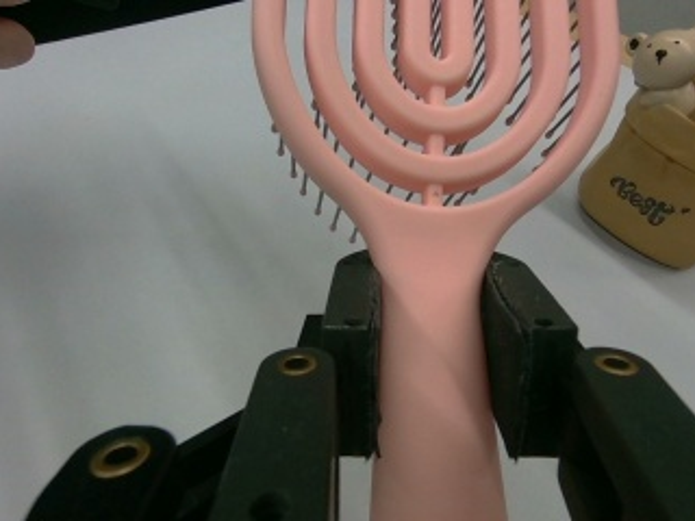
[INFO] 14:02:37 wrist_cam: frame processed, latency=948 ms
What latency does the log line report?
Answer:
948 ms
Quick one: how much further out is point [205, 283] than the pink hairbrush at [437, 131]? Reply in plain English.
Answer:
152 millimeters.
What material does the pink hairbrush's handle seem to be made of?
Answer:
Smooth plastic
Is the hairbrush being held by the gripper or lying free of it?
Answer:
Held between the jaws
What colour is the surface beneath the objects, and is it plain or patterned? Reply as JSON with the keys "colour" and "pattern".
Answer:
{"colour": "white", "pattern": "plain"}
